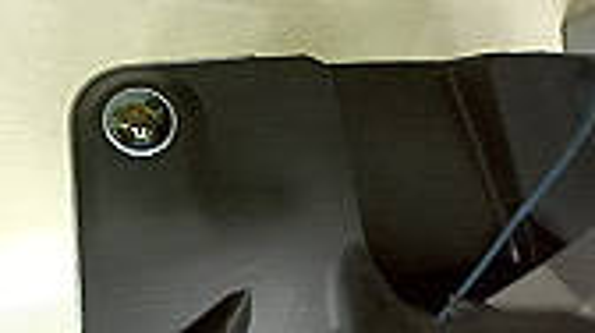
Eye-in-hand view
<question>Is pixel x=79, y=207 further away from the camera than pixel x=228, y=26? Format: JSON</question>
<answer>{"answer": false}</answer>
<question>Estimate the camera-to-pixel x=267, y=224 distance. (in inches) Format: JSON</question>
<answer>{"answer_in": 10.3}</answer>
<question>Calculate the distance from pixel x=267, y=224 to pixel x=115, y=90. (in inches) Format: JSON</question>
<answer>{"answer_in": 6.2}</answer>
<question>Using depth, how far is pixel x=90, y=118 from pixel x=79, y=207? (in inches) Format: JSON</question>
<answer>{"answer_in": 2.6}</answer>
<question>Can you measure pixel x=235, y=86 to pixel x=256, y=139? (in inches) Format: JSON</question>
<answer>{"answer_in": 2.0}</answer>
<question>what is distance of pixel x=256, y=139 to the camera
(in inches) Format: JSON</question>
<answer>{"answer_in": 10.7}</answer>
